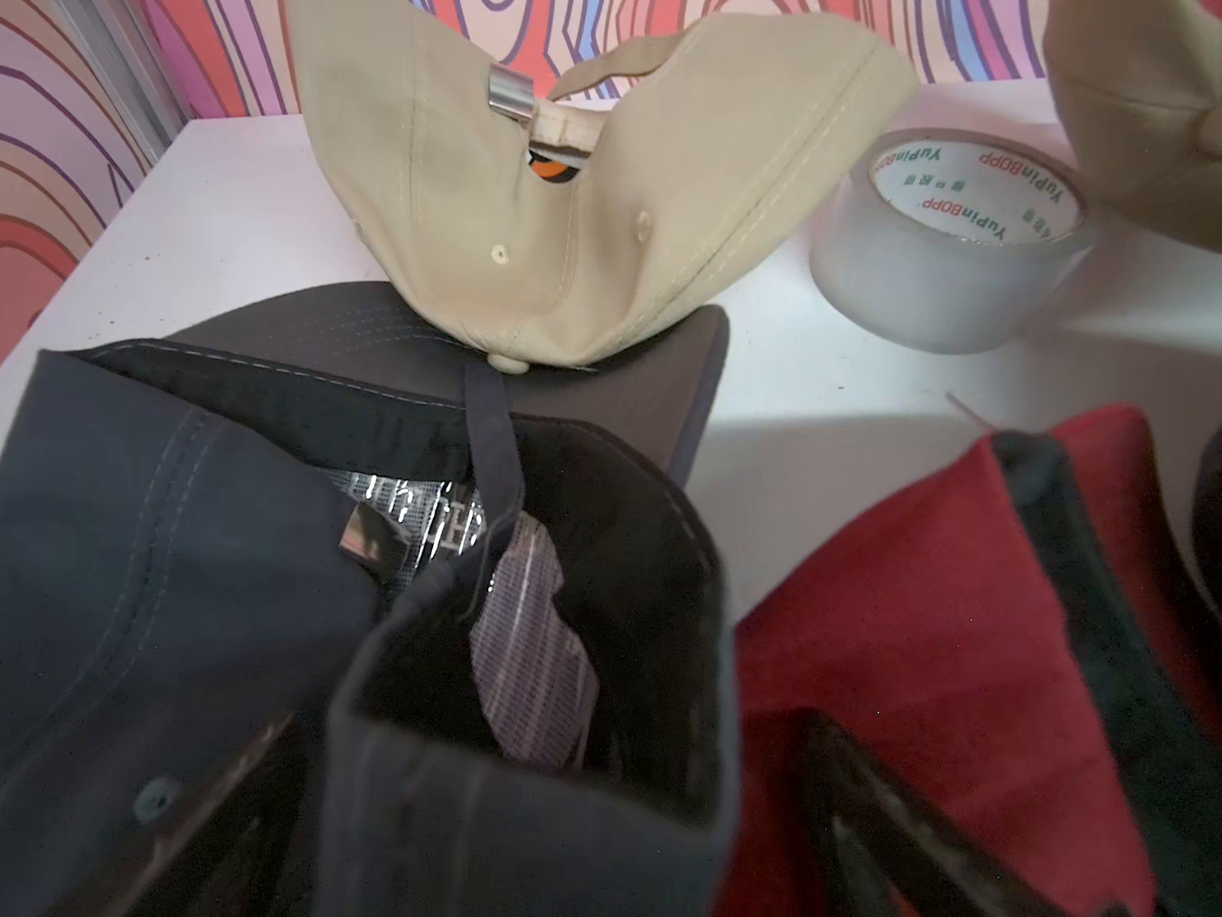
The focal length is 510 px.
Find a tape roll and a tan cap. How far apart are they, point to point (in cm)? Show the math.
Tape roll: pixel (913, 281), depth ≈ 21.4 cm
Tan cap: pixel (551, 272), depth ≈ 21.5 cm
Offset in the image plane ≈ 15.1 cm
Depth offset = 21.5 − 21.4 = 0.1 cm
Straight-line distance = √(offset in the image plane² + depth offset²) = √(15.1² + 0.1²) = 15.1 cm
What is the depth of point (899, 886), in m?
0.068
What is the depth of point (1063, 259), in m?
0.197
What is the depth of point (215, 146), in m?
0.366
